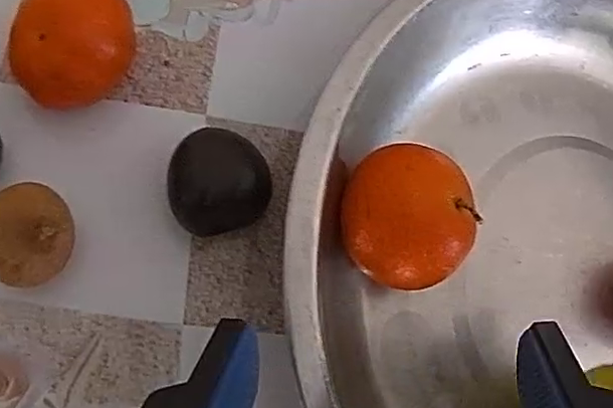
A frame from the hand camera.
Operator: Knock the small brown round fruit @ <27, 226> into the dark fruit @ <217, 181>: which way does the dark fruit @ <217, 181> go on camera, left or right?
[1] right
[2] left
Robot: 1
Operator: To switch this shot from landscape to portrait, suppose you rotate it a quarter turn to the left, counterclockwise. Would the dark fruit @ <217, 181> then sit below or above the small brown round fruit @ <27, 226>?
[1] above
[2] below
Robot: 1
